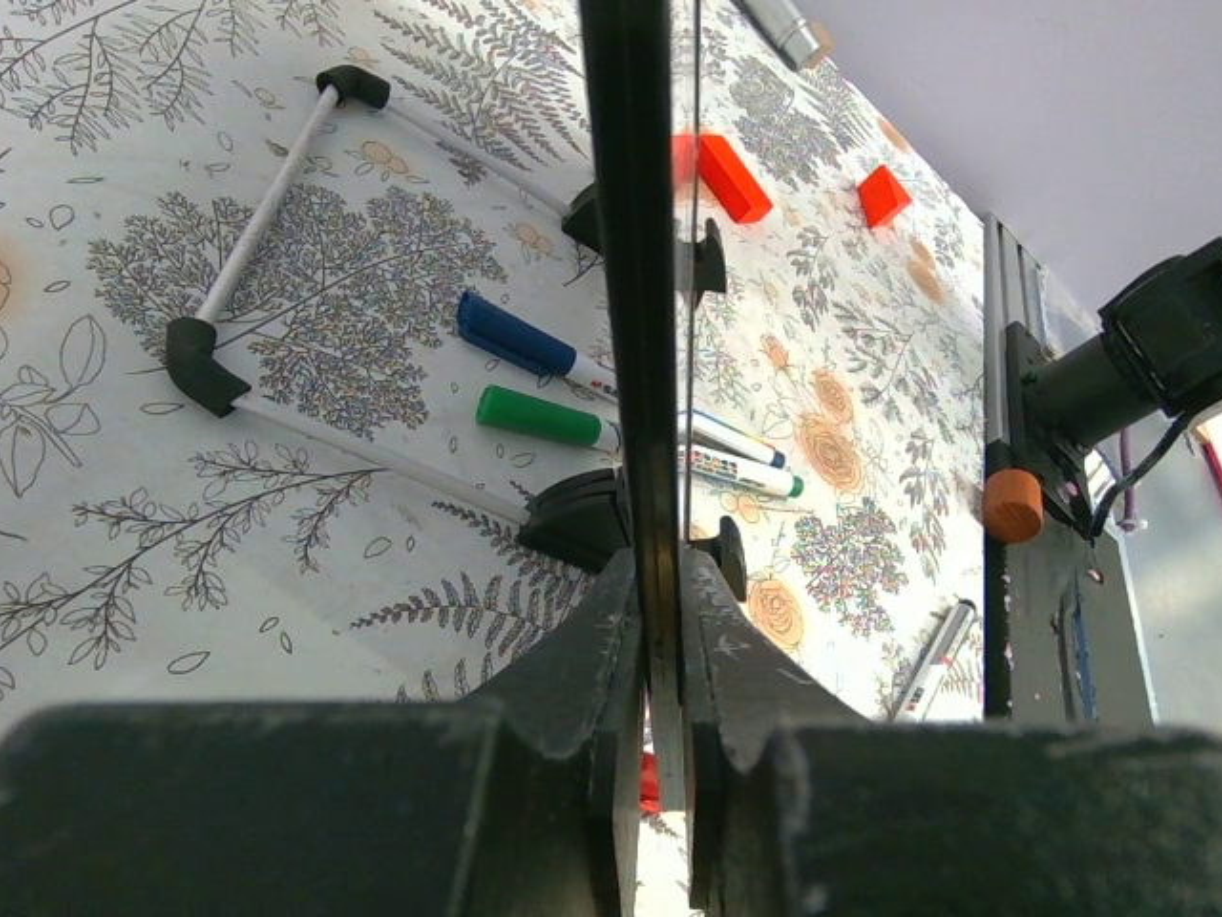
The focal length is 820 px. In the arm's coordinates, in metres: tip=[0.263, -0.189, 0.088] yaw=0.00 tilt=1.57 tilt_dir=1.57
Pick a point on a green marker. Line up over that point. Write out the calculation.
Green marker: at (514, 411)
Spot straight below the gripper: (462, 718)
Error right in the image ~ -0.004 m
Error up in the image ~ 0.095 m
Image right, in the arm's axes = (cos(yaw), sin(yaw)) = (cos(0.00), sin(0.00)) = (1.000, 0.000)
Image up, in the arm's axes = (-sin(yaw), cos(yaw)) = (0.000, 1.000)
Move = error right * image right + error up * image up = -0.004 * (1.000, 0.000) + 0.095 * (0.000, 1.000) = (-0.004, 0.095) m
Goal = tip + move = (0.263, -0.189) + (-0.004, 0.095) = (0.259, -0.094) m
Length of the move = sqrt((-0.004)**2 + 0.095**2) = 0.095 m
Lined up already (within 0.02 m)? 0.095 >= 0.02, so no
